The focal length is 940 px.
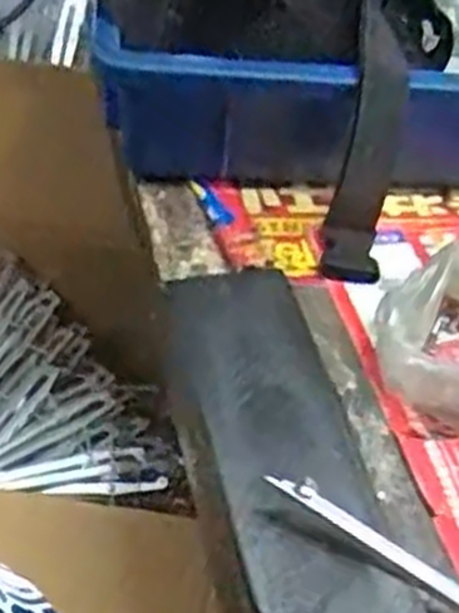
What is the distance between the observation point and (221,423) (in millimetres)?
377

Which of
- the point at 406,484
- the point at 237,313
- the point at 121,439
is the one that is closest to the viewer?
the point at 406,484

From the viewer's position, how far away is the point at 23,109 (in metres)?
0.807

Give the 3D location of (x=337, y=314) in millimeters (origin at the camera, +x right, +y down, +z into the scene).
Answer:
(53, 4, 460)

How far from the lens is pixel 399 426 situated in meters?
0.401

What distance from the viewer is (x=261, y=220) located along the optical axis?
51.7 centimetres

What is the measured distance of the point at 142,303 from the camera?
79.2 centimetres

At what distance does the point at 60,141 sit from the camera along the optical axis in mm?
792

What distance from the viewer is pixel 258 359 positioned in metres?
0.409

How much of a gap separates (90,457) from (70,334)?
0.159 m

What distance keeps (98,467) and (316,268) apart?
0.770 feet

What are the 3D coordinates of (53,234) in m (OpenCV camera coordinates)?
(-0.152, -0.061, 0.825)

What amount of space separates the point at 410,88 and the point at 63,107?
37.2 cm

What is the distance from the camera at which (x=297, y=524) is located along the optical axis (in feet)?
1.115

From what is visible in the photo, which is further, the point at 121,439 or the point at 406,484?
the point at 121,439

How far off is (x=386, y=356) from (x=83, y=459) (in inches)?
11.45

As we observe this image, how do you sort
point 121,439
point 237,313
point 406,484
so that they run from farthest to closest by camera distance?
point 121,439 > point 237,313 > point 406,484

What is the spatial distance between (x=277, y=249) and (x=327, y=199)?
0.192 ft

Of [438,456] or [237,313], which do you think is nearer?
[438,456]

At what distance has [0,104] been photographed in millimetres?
821

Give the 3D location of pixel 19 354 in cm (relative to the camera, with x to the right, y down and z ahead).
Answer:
(-16.1, 3.8, 72.5)

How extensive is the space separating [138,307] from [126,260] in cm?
4.0
